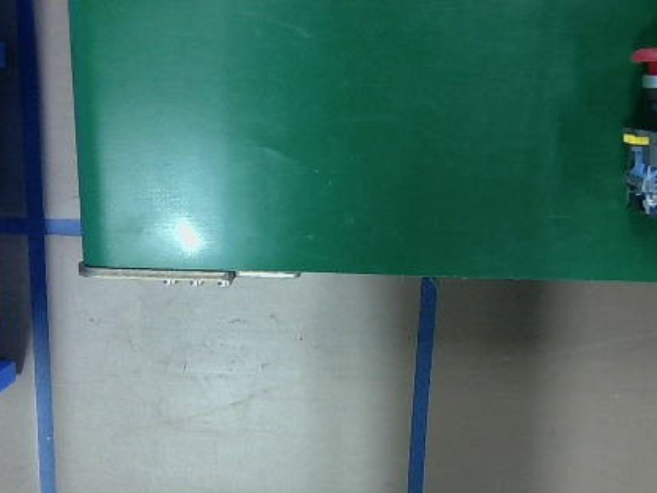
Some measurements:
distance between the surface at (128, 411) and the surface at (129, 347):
4cm
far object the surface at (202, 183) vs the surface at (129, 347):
The surface at (129, 347)
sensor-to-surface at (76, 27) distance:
36cm
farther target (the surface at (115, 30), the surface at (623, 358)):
The surface at (623, 358)
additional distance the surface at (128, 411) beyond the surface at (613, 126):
11cm
